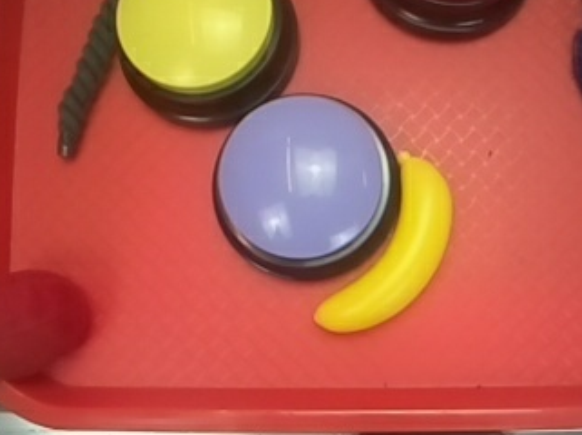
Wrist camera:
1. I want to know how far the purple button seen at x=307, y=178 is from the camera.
About 0.26 metres.
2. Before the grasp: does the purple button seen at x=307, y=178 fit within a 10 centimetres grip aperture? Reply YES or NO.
YES.
